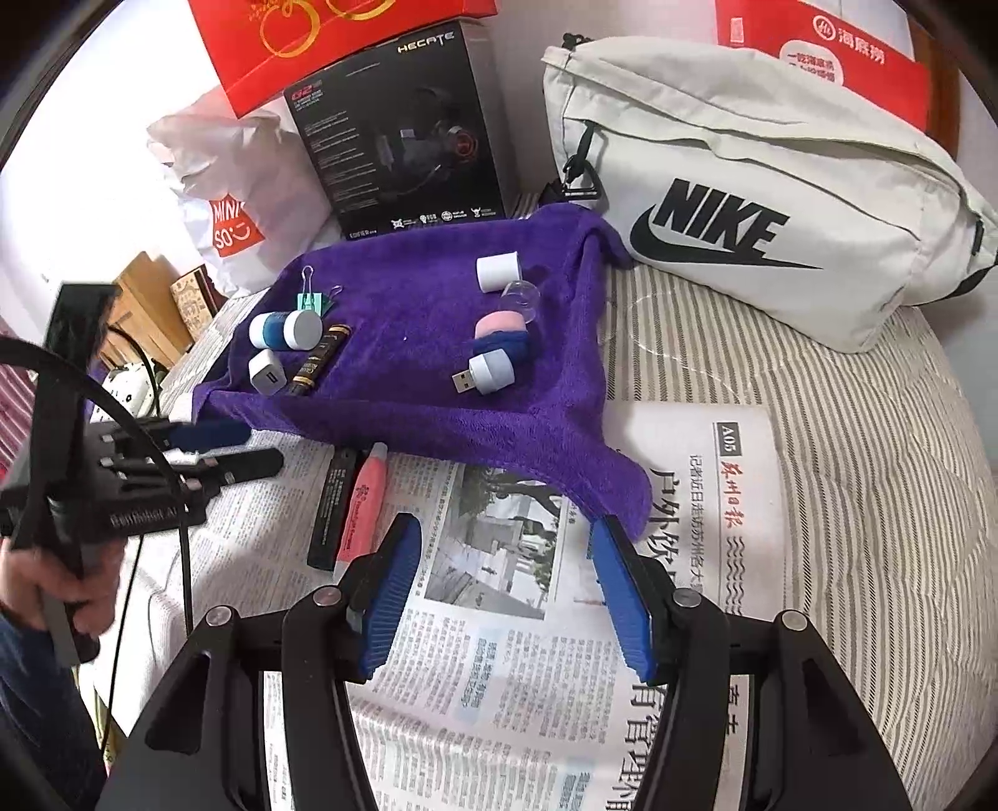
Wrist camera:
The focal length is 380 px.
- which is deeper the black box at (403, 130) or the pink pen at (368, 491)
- the black box
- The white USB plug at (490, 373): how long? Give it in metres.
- 0.037m
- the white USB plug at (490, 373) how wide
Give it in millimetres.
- 23mm
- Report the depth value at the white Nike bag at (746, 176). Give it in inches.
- 6.7in
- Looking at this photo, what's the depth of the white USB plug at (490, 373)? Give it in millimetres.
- 217mm
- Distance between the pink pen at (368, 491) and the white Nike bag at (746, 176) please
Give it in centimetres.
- 30.1cm
